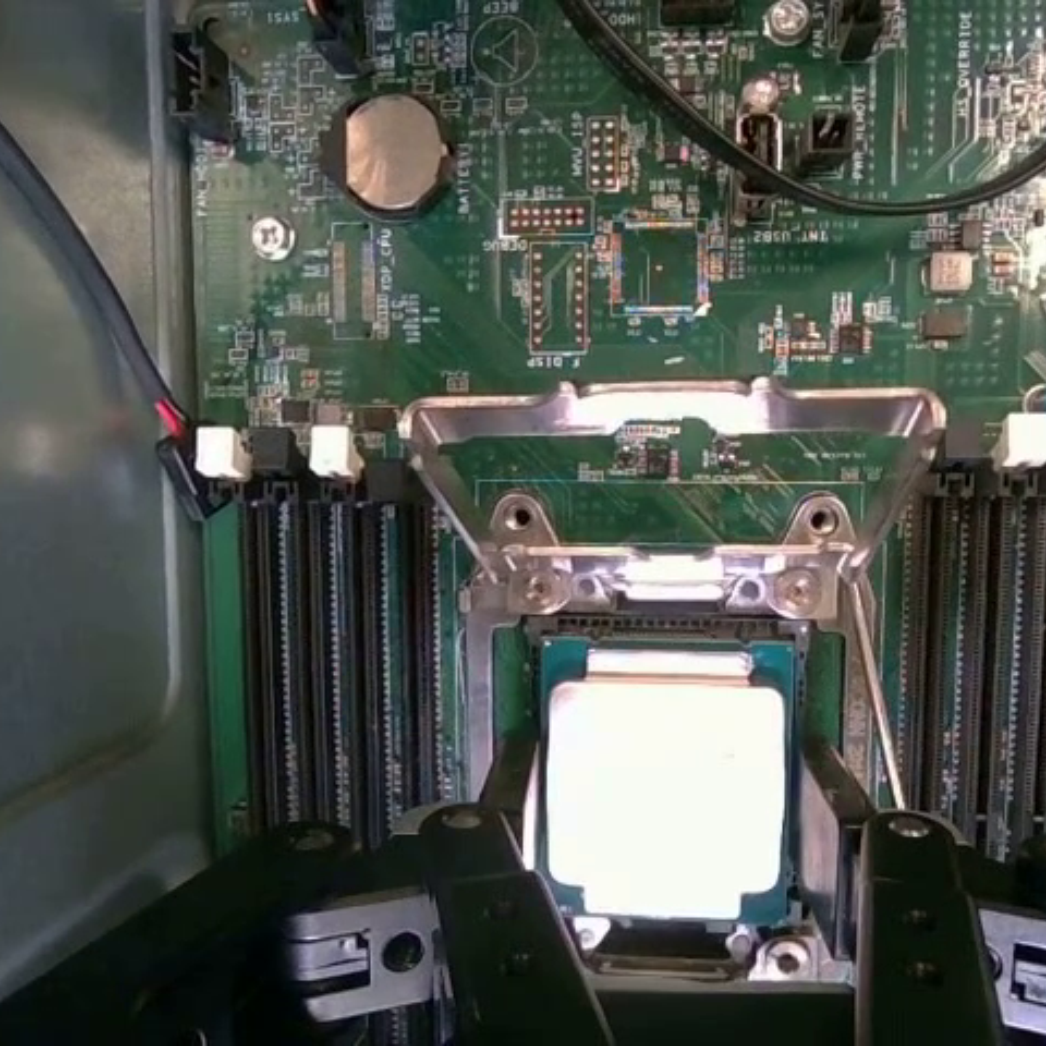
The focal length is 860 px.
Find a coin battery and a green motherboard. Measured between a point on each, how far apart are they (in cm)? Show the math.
Coin battery: at (393, 153), depth ≈ 15.5 cm
Green motherboard: at (445, 306), depth ≈ 16.2 cm
Gap in the image plane ≈ 2.8 cm
Depth gap = 16.2 - 15.5 = 0.7 cm
Distance = sqrt(gap in the image plane^2 + depth gap^2) = sqrt(2.8^2 + 0.7^2) = 2.9 cm
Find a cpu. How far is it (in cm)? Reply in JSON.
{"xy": [665, 796], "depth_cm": 15.1}
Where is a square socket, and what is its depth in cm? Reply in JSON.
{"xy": [796, 635], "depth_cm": 15.6}
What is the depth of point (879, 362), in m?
0.156
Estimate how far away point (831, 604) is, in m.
0.155
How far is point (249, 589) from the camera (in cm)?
16.5
